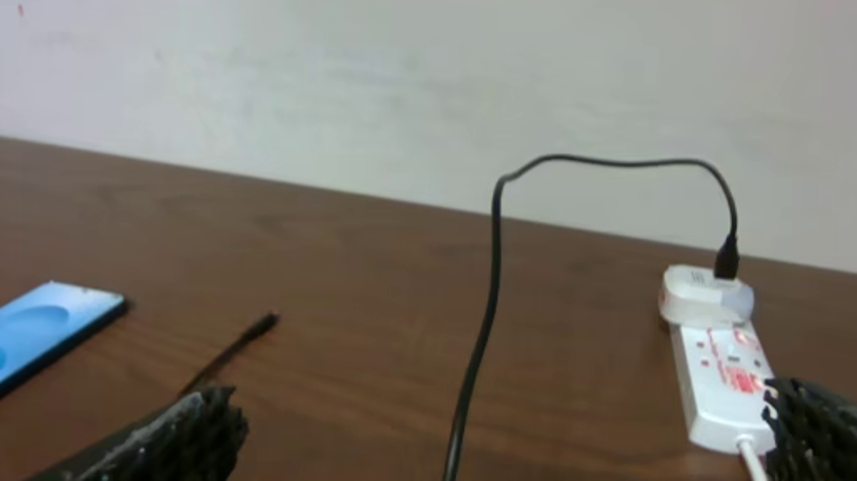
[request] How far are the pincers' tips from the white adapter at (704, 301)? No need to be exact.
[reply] About 14 inches.
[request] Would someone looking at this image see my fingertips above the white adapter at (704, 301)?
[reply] No.
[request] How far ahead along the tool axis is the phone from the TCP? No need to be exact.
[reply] About 9 inches.
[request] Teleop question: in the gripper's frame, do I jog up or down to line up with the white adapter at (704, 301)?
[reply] Down.
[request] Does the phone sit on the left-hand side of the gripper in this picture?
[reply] Yes.
